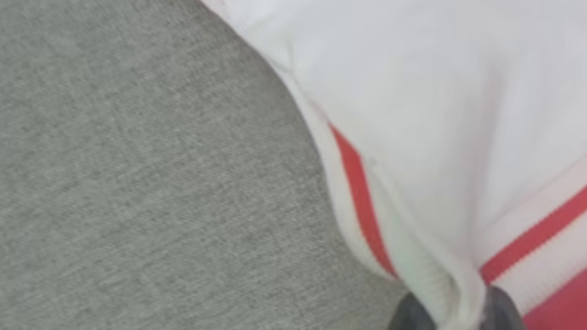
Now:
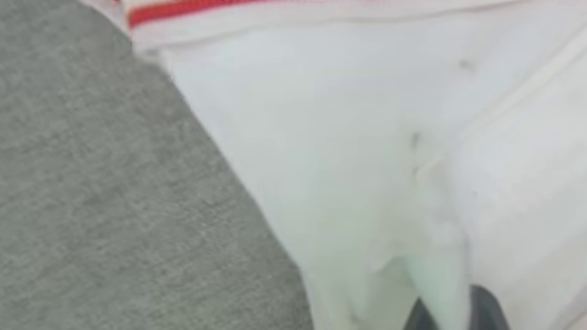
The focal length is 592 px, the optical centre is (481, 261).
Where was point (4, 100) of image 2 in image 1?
[180, 157]
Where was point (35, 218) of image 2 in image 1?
[203, 253]
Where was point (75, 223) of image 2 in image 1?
[234, 258]
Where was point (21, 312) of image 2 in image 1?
[190, 328]
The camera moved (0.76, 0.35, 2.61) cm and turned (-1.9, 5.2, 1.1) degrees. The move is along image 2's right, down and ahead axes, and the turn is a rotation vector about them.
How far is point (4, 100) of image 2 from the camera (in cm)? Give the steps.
In image 1: (180, 157)
Lens distortion: too large to triangulate
Depth ≈ 12.7 cm
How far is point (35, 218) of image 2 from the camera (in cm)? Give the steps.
In image 1: (203, 253)
Lens distortion: too large to triangulate
Depth ≈ 12.7 cm
